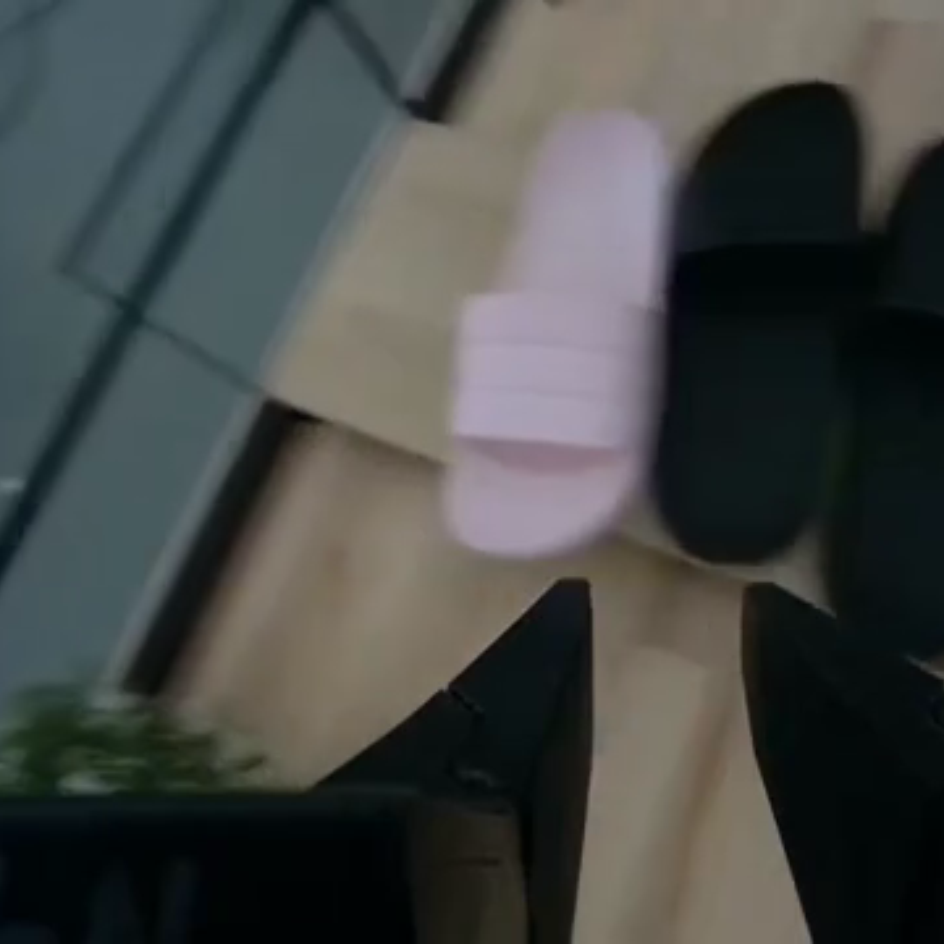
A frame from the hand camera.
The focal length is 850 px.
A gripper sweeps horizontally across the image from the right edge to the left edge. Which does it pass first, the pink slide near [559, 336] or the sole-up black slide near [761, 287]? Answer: the sole-up black slide
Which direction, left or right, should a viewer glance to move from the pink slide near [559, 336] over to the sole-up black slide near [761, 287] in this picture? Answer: right
